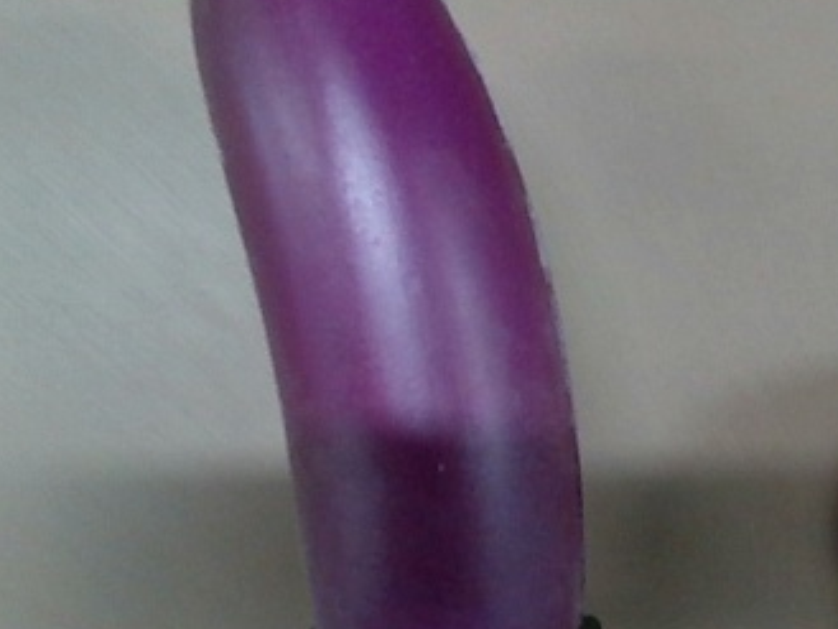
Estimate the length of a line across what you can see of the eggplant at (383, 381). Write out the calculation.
Actual size ≈ 3.1 cm
Opposite edges: (282, 398), (561, 353)
Apparent size = √((561 − 282)² + (398 − 353)²) = 283 px
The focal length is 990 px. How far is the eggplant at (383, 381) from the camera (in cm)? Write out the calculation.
Depth = focal length × actual size ÷ apparent size = 990 × 3.1 ÷ 283 = 10.8 cm
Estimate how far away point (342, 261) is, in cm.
10.0
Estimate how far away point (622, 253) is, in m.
0.196
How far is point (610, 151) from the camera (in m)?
0.198
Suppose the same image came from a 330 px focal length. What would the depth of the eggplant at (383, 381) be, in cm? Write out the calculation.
Depth = focal length × actual size ÷ apparent size = 330 × 3.1 ÷ 283 = 3.6 cm
